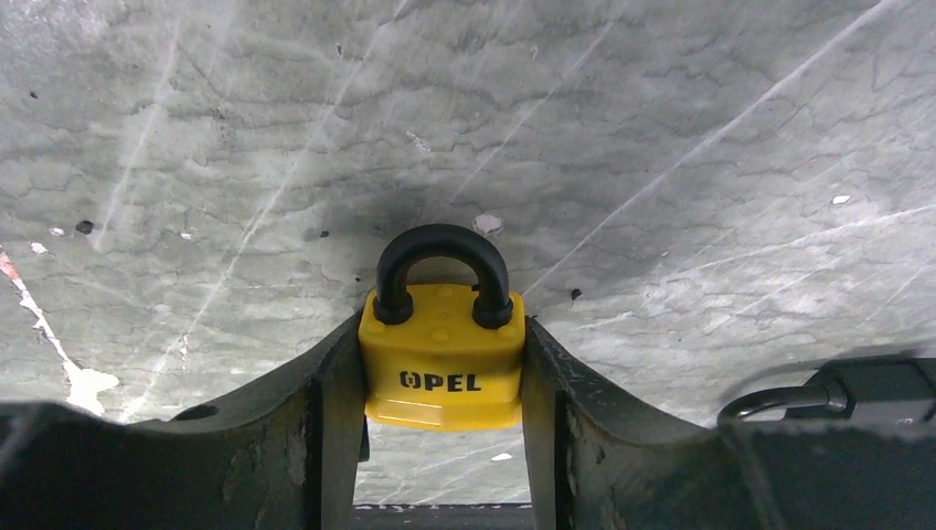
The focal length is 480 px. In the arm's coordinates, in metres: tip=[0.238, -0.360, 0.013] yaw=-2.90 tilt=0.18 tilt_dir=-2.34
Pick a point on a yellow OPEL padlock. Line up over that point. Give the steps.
Yellow OPEL padlock: pixel (443, 330)
Spot straight below the gripper: (447, 323)
Error right in the picture ≈ -0.003 m
Error up in the picture ≈ 0.017 m
Picture right, in the arm's axes = (cos(yaw), sin(yaw)) = (cos(-2.90), sin(-2.90)) = (-0.971, -0.239)
Picture up, in the arm's axes = (-sin(yaw), cos(yaw)) = (0.239, -0.971)
Move = error right × picture right + error up × picture up = -0.003 × (-0.971, -0.239) + 0.017 × (0.239, -0.971) = (0.007, -0.016) m
New position = tip + move = (0.238, -0.360) + (0.007, -0.016) = (0.245, -0.376) m
Length of the move = √(0.007² + (-0.016)²) = 0.017 m
Already lined up (within 0.02 m)? 0.017 < 0.02, so yes
